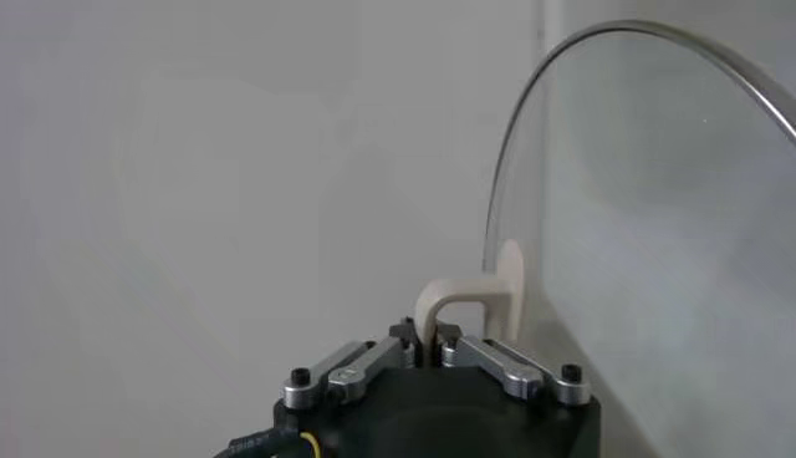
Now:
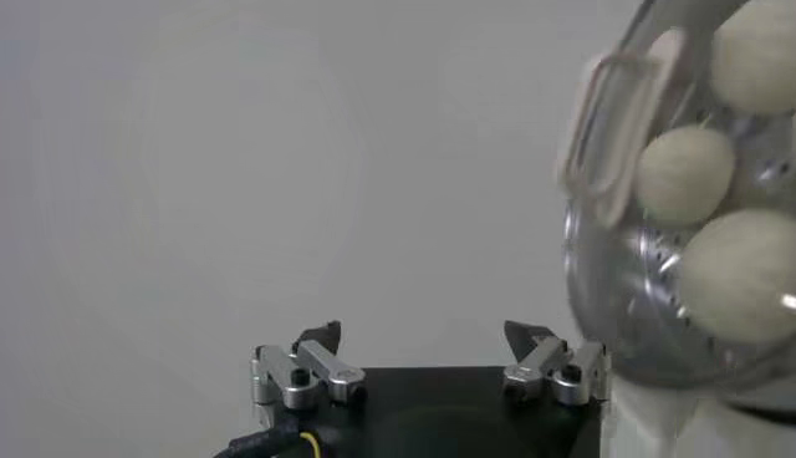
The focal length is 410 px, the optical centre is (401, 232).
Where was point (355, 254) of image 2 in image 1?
[201, 48]
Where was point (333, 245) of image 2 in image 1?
[174, 44]
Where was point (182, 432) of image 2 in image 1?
[108, 303]
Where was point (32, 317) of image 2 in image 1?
out of view
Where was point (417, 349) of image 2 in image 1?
[305, 138]
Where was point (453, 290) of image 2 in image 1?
[320, 57]
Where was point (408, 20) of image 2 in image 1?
out of view
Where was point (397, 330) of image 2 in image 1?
[277, 123]
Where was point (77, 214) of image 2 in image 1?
out of view
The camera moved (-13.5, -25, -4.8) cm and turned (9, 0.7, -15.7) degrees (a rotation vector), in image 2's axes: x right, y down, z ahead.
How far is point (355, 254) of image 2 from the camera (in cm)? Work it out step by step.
Match in image 1: (201, 48)
Lens distortion: small
Without the rotation = (201, 48) rotated by (-9, -0.7, 15.7) degrees = (253, 75)
Parallax in y = 75 - 254 = -179 px
Pixels from centre = 75 - 232 = -157 px
Depth = (focal length * move down - pixels from centre * move ahead) / parallax = (410 * (-25) - (-157) * (-4.8)) / (-179) = (-10250 - 753.6) / (-179) = -11003.6 / (-179) = 61.5 cm
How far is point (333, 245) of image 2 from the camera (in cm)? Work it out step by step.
Match in image 1: (174, 44)
Lens distortion: small
Without the rotation = (174, 44) rotated by (-9, -0.7, 15.7) degrees = (230, 65)
Parallax in y = 65 - 245 = -180 px
Pixels from centre = 65 - 232 = -167 px
Depth = (focal length * move down - pixels from centre * move ahead) / parallax = (410 * (-25) - (-167) * (-4.8)) / (-180) = (-10250 - 801.6) / (-180) = -11051.6 / (-180) = 61.4 cm
